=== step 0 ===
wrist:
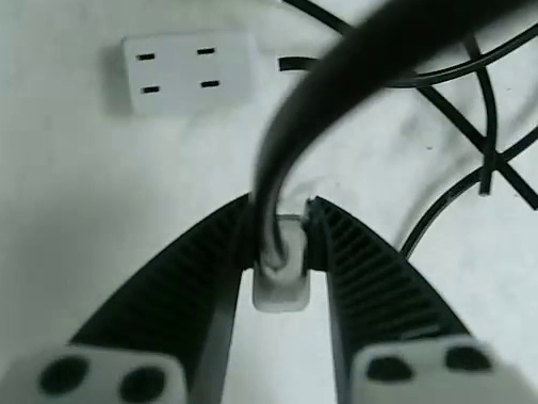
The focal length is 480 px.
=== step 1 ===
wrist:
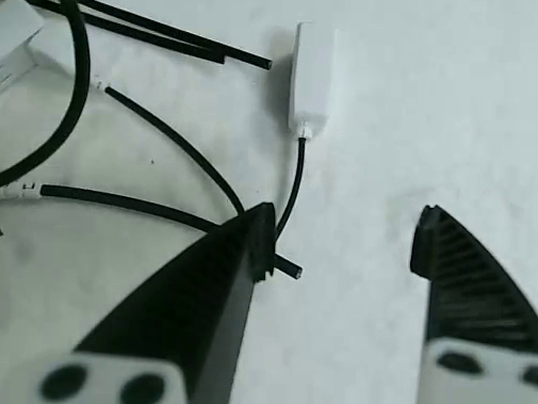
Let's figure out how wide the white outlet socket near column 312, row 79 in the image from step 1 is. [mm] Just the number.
19
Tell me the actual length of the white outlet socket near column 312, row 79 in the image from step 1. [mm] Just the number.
56
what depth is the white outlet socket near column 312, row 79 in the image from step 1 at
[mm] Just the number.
224
